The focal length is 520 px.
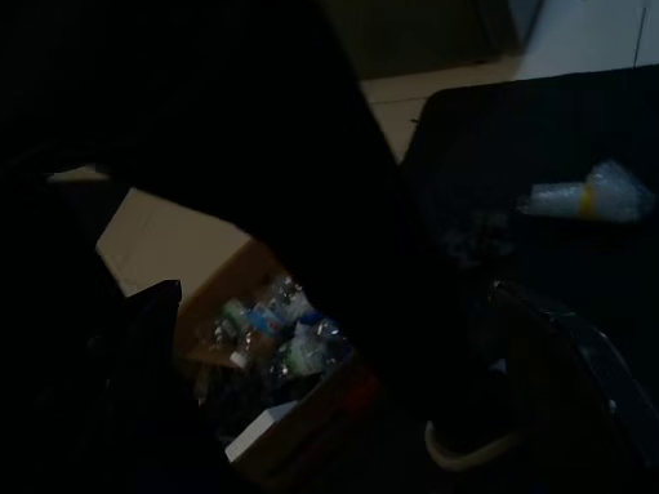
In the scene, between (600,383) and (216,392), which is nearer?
(600,383)

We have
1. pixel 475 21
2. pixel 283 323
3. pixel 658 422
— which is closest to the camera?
pixel 658 422

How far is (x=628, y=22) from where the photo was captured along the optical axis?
927mm

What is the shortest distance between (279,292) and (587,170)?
1.674ft

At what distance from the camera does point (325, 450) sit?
725 millimetres

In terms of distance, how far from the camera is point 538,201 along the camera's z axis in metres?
0.753

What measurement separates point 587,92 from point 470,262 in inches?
15.06

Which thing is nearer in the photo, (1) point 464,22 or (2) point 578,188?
(2) point 578,188

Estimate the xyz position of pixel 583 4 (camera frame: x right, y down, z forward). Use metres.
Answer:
(0.491, -0.470, 1.004)

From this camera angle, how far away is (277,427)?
2.083ft

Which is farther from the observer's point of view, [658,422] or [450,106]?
[450,106]

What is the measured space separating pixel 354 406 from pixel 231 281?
288 mm

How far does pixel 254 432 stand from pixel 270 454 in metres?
0.053

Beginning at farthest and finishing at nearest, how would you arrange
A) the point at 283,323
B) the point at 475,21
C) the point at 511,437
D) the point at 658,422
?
1. the point at 475,21
2. the point at 283,323
3. the point at 511,437
4. the point at 658,422

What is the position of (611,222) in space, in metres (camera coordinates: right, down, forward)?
(0.387, -0.034, 0.719)

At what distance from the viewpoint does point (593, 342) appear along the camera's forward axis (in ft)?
0.280

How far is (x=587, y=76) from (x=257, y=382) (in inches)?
29.60

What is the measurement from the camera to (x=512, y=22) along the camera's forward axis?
926mm

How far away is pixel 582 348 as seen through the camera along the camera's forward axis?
8.3 centimetres

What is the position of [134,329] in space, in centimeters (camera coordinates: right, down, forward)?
(-3.5, 1.5, 9.1)

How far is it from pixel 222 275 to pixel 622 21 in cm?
84.1

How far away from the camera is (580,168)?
803mm

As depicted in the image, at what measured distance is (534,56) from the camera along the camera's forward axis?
0.990m
